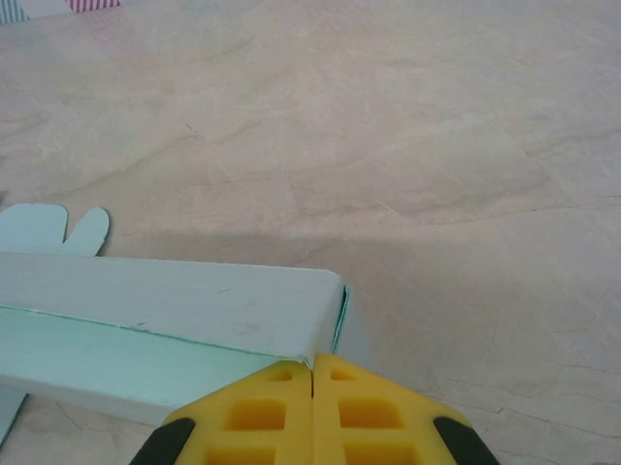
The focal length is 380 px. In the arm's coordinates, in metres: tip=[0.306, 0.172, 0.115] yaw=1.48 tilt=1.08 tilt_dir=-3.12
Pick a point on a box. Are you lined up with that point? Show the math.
Box: pixel (165, 300)
Where the gripper would land if lowered straight down: (361, 435)
Error right in the image ≈ -0.046 m
Error up in the image ≈ 0.026 m
Image right, in the arm's axes = (cos(yaw), sin(yaw)) = (cos(1.48), sin(1.48)) = (0.091, 0.996)
Image up, in the arm's axes = (-sin(yaw), cos(yaw)) = (-0.996, 0.091)
Move = error right * image right + error up * image up = -0.046 * (0.091, 0.996) + 0.026 * (-0.996, 0.091) = (-0.030, -0.043) m
Goal = tip + move = (0.306, 0.172) + (-0.030, -0.043) = (0.276, 0.129) m
Length of the move = sqrt((-0.030)^2 + (-0.043)^2) = 0.052 m
Lined up (within 0.02 m)? 0.052 >= 0.02, so no
